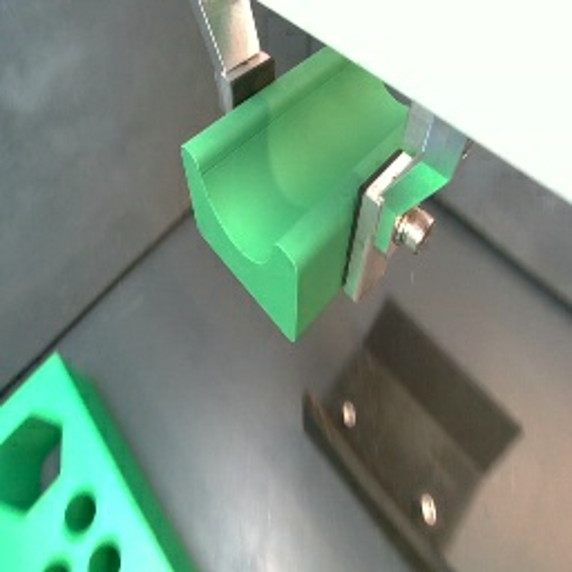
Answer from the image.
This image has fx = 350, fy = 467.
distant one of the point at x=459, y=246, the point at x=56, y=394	The point at x=459, y=246.
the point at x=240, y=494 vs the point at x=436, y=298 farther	The point at x=436, y=298.
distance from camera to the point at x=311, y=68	15.5cm.
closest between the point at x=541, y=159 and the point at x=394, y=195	The point at x=541, y=159.
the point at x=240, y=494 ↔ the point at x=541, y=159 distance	26.9cm.
